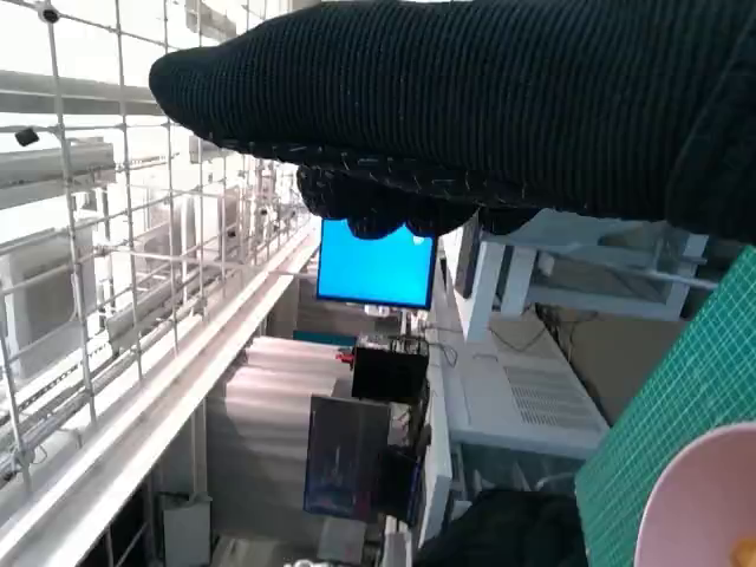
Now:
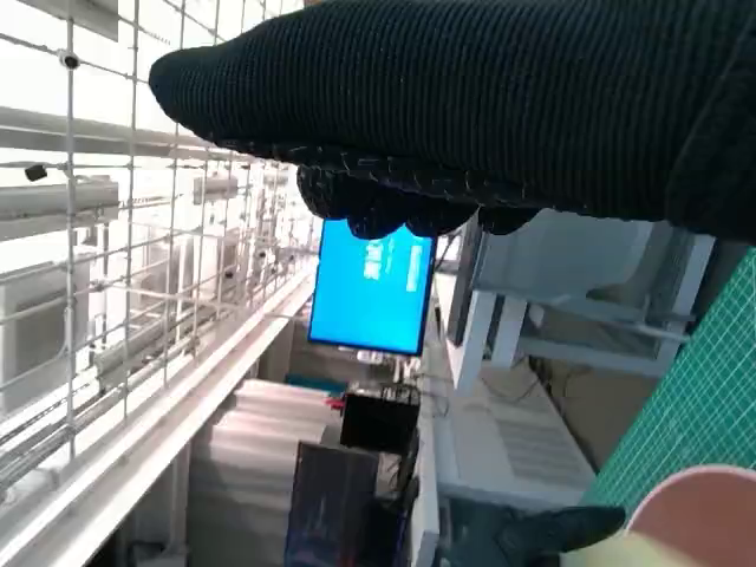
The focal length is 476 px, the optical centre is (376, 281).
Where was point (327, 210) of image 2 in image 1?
on the gripper
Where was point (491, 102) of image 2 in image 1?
on the gripper
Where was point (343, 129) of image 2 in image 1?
on the gripper
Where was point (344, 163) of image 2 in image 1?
on the gripper
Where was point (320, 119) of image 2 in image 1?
on the gripper
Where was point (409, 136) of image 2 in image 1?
on the gripper
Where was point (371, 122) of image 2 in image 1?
on the gripper
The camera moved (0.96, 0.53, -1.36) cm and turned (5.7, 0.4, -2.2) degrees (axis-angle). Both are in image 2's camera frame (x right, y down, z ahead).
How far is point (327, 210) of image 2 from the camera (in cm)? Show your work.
Same point in image 1: it moves with the camera, so can't triangulate
Depth by eye ≈ 10.9 cm
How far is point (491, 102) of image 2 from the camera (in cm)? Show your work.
Same point in image 1: it moves with the camera, so can't triangulate
Depth by eye ≈ 6.0 cm
